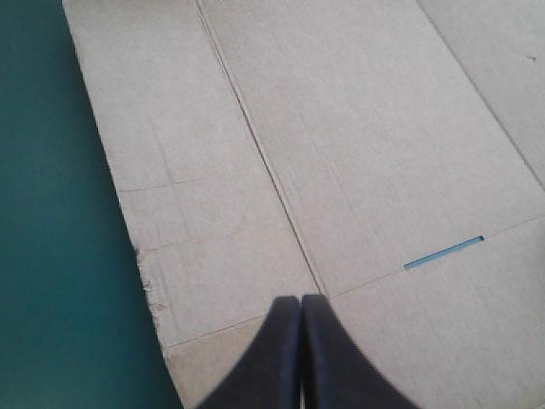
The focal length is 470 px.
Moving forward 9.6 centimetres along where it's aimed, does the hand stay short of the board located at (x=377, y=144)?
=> yes
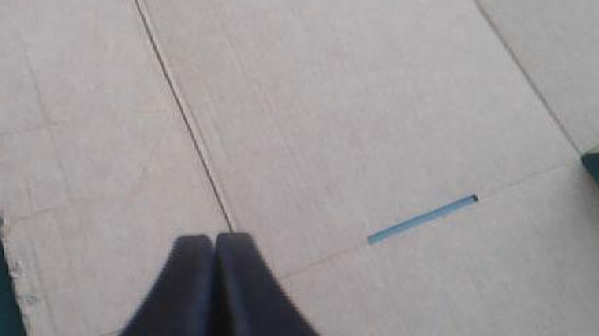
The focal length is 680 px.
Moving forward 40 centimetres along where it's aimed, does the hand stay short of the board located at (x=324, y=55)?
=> no
